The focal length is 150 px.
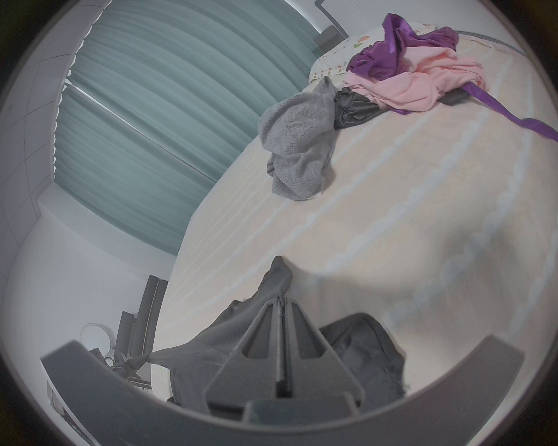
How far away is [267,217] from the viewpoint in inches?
12.00

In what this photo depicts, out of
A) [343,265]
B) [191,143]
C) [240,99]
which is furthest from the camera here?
[191,143]

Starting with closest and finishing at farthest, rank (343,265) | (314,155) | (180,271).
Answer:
(343,265), (314,155), (180,271)

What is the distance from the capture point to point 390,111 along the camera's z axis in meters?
0.193

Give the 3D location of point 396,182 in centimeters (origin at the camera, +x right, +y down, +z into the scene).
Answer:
(13.7, -4.7, 14.4)

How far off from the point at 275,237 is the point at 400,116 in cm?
30.1

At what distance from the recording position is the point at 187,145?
113.1cm

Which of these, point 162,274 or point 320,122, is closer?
point 320,122

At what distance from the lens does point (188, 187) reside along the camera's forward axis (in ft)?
4.626

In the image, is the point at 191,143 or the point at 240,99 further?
the point at 191,143

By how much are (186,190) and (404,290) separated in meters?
1.776

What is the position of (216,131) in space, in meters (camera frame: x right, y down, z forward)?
(-0.523, -0.778, 1.100)

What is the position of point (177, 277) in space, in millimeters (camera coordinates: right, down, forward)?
(-552, 294, 696)

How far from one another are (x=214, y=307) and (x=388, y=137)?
1.492 ft

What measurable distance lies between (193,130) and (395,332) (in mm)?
1548

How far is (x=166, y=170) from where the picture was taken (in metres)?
1.241

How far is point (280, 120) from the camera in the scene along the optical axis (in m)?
0.248

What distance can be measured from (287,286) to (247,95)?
1.373 meters

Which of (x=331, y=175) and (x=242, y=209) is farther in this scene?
(x=242, y=209)

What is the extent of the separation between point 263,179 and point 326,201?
0.860 ft

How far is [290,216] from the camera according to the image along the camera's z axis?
25.6 cm

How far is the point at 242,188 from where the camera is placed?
0.533 metres

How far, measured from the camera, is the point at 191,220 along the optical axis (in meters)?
1.260
